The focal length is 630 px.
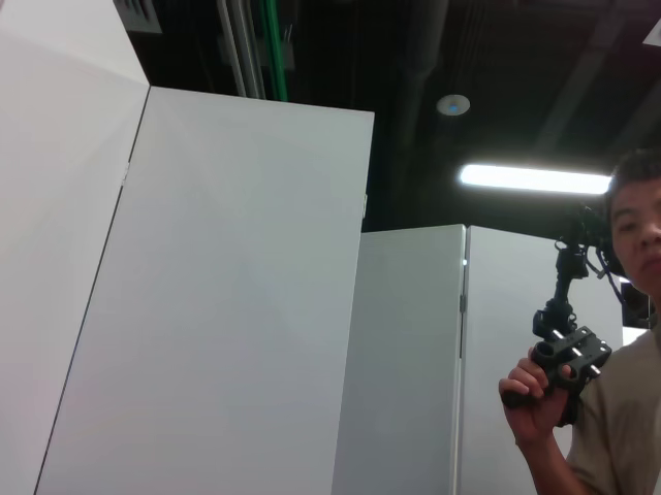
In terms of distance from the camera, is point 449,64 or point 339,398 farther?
point 449,64

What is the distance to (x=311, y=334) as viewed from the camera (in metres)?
0.93

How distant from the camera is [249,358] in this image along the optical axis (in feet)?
3.00

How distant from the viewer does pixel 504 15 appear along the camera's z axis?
3.12 meters

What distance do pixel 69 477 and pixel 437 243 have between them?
98.8 cm

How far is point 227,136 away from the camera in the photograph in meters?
1.05

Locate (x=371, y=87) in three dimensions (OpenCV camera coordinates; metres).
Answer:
(0.283, -0.976, 3.758)

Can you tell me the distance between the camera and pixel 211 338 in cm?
91.9

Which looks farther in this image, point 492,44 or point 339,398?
point 492,44

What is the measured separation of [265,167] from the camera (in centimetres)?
103.1

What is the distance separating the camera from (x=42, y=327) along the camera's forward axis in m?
0.81

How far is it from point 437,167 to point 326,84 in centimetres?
120.1

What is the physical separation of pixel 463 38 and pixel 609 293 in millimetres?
2186

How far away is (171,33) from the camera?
309.3 centimetres

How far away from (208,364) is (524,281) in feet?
2.84

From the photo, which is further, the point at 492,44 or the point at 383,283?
the point at 492,44

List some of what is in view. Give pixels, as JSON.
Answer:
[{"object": "person", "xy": [624, 387]}]

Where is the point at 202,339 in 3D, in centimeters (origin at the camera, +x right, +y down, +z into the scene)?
(-17.6, 13.1, 91.7)
